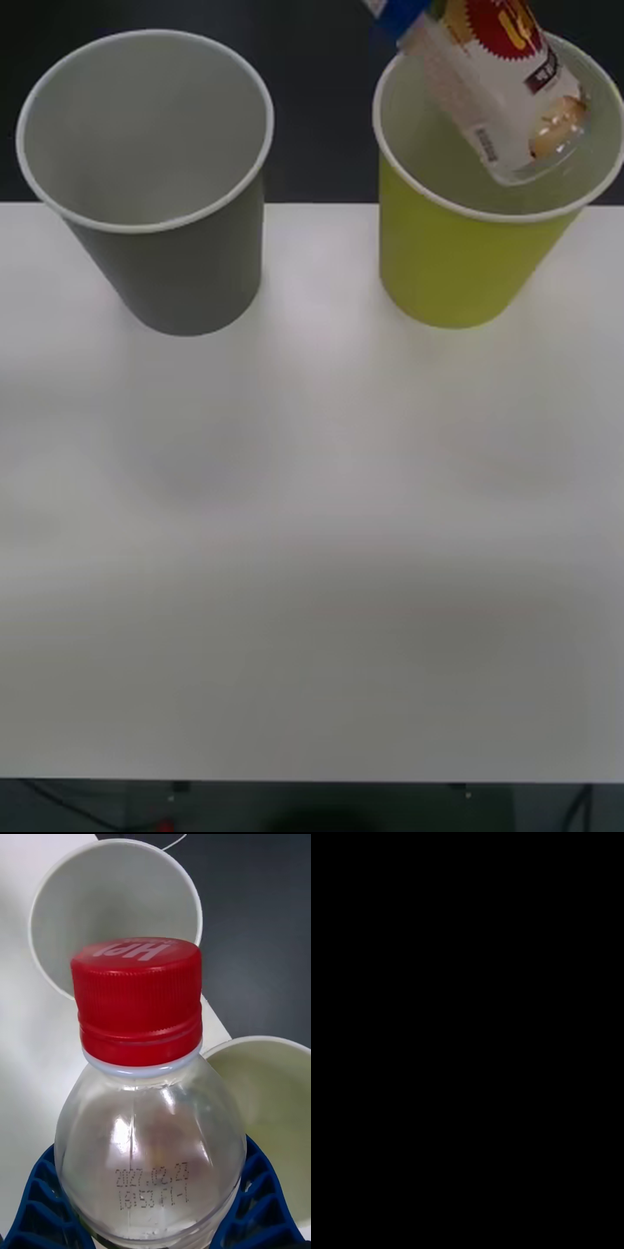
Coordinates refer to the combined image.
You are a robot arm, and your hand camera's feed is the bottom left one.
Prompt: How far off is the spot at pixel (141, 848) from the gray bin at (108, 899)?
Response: Straight line: 4.0 inches.

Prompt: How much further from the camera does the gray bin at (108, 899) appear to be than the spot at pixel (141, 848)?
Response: That's about 3.3 inches.

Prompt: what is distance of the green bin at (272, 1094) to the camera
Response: About 17.1 inches from the camera.

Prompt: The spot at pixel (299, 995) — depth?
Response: Maybe 21.2 inches.

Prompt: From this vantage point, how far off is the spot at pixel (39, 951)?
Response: Roughly 12.4 inches from the viewpoint.

